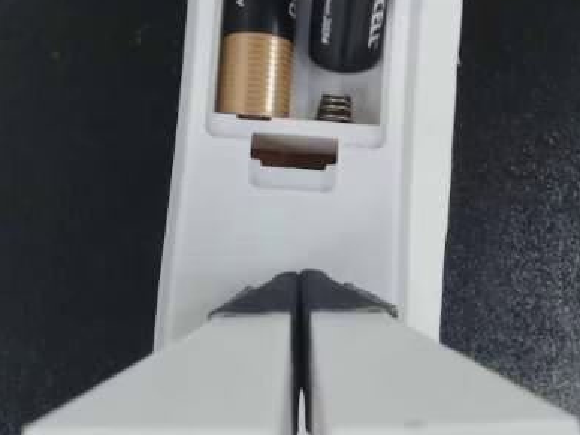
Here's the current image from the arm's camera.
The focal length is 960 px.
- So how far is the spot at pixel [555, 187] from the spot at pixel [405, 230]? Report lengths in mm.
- Going straight from the spot at pixel [555, 187] to the spot at pixel [405, 230] covers 37 mm.
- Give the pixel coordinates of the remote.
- [419, 241]
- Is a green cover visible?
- No
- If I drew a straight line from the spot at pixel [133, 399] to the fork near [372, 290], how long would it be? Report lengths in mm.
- I can't see the fork here.
